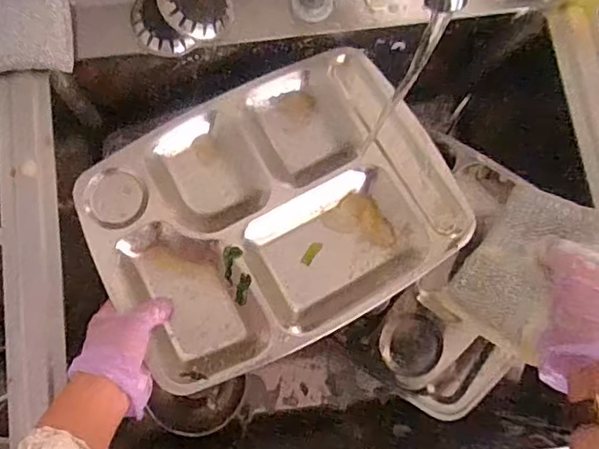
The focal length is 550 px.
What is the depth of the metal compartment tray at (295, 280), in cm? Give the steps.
Opposite edges: (111, 301), (424, 127)
True size ≈ 34.8 cm
Size in pixels = √((424 − 111)² + (301 − 127)²) = 358 px
Depth = focal length × true size / size in pixels = 550 × 34.8 / 358 = 53.5 cm
